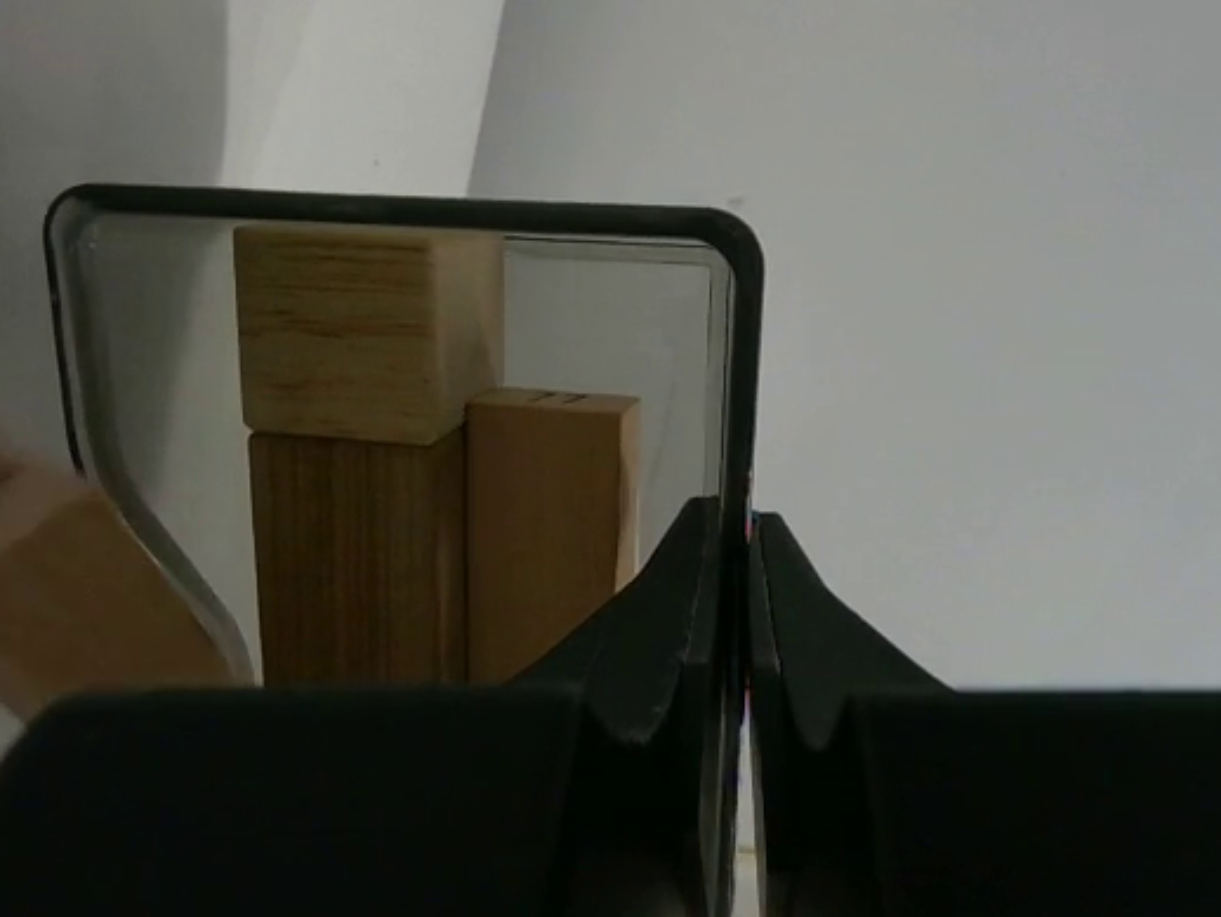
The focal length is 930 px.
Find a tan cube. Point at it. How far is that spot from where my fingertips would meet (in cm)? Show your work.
Where the fingertips would meet: pixel (725, 521), depth ≈ 14.9 cm
Tan cube: pixel (366, 321), depth ≈ 12.2 cm
Ahead = object depth - fingertip depth = 12.2 - 14.9 = -2.7 cm
Right of the fingertips ≈ -4.7 cm
Down from the fingertips ≈ -3.0 cm
Straight-line distance = sqrt(ahead^2 + right^2 + down^2) = sqrt((-2.7)^2 + (-4.7)^2 + (-3.0)^2) = 6.2 cm
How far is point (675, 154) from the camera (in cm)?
49.5
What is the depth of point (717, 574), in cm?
10.9
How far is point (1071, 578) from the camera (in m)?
0.610
